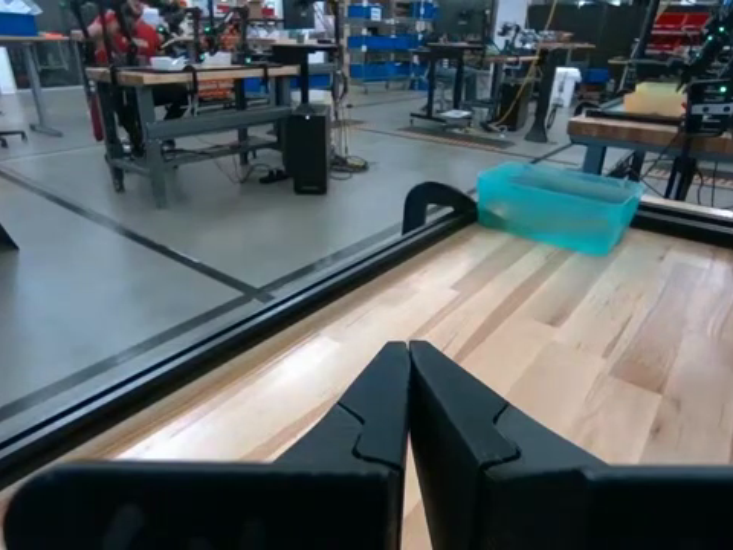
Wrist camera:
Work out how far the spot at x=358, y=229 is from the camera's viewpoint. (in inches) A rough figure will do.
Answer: 119 inches.
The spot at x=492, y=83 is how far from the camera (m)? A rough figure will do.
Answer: 5.36 meters.
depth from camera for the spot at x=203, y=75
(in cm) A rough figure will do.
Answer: 301 centimeters.
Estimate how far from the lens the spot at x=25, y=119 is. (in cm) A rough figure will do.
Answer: 490 centimeters.
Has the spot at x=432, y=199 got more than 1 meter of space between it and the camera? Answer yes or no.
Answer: No.
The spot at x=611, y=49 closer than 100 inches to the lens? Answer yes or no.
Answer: No.
